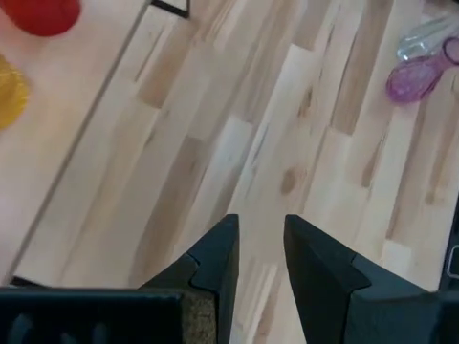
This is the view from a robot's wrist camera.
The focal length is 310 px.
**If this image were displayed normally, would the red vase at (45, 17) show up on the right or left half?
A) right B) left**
B) left

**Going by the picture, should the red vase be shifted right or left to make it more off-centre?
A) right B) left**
B) left

